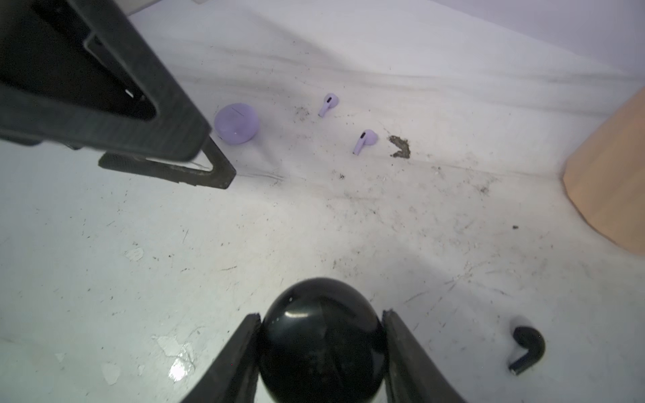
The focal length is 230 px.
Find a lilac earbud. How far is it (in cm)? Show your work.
Position in the image: (330, 98)
Edge pixels: (318, 112), (336, 95)
Apparent span = √((336 − 318)² + (112 − 95)²) = 25 px
True span ≈ 2.8 cm
Distance = focal length × true span / apparent span = 230 × 2.8 / 25 = 25.8 cm
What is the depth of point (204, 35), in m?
0.37
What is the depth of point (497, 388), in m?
0.15
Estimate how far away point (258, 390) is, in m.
0.16
